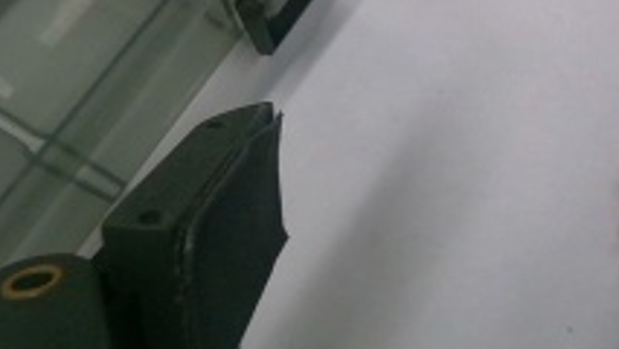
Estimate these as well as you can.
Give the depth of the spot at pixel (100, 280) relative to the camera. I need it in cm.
7.1 cm
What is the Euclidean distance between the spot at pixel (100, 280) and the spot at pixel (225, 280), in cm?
1.5 cm
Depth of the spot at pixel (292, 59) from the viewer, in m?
0.164 m
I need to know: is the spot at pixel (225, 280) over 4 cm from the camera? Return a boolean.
True
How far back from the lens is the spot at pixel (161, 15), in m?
0.124 m
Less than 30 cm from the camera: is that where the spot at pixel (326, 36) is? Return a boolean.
True
